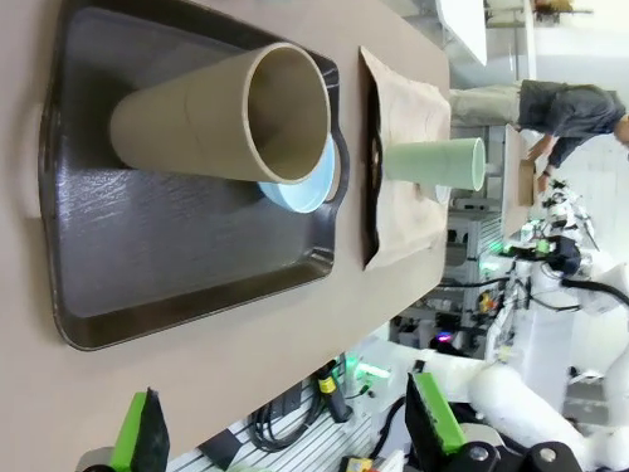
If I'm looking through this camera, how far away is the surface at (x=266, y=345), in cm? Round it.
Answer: It's roughly 55 centimetres from the lens.
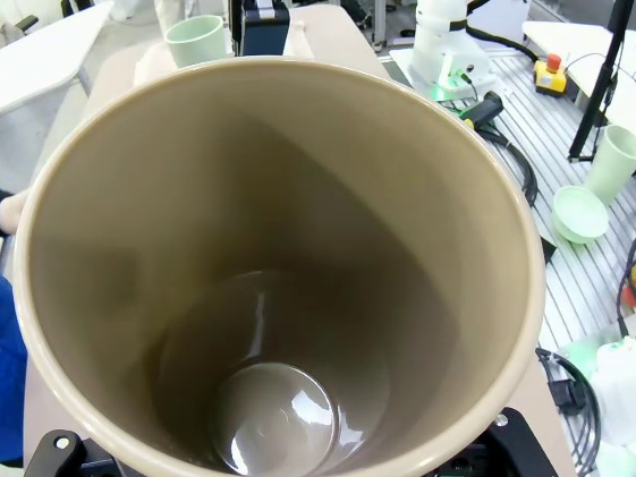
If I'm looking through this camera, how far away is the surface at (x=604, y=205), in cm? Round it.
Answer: It's roughly 64 centimetres from the lens.
